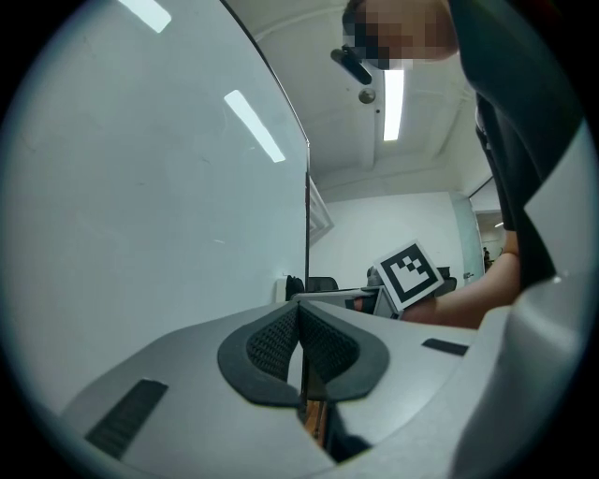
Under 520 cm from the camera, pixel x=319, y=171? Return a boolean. true
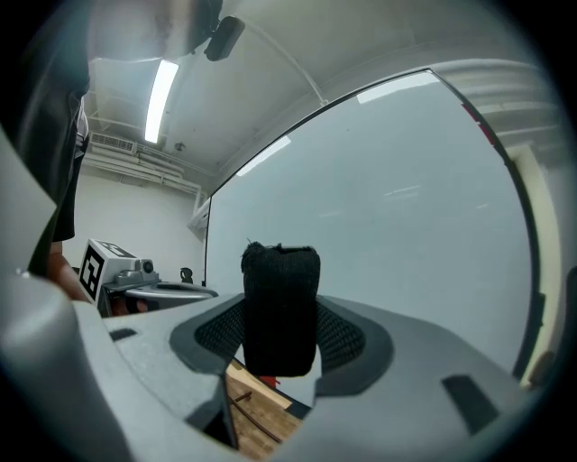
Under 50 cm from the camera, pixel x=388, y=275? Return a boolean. true
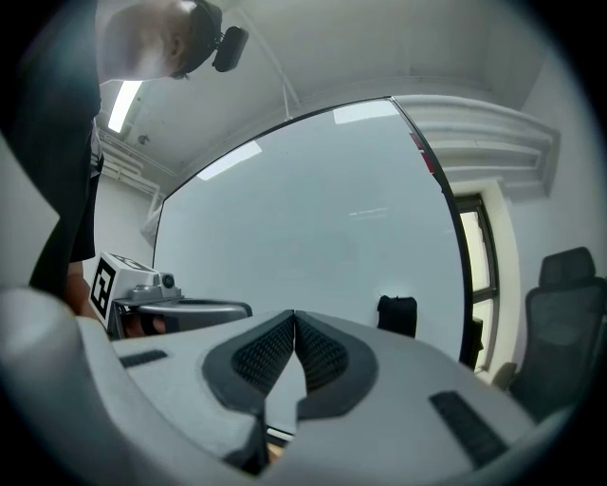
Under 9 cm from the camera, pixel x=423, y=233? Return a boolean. false
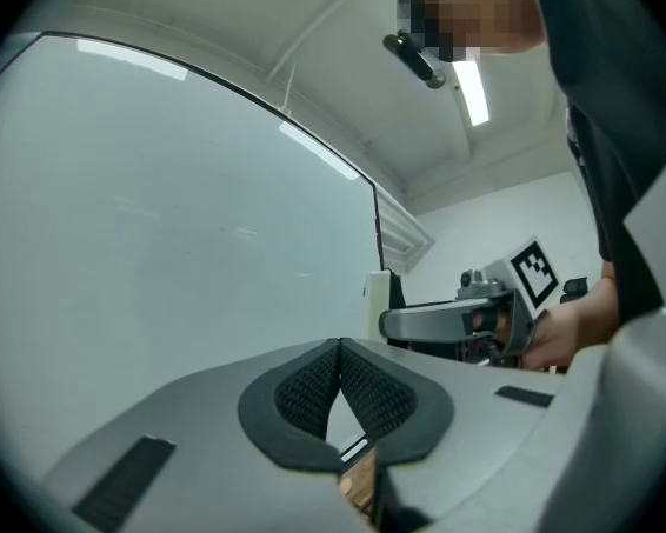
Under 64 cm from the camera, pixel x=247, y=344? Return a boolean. true
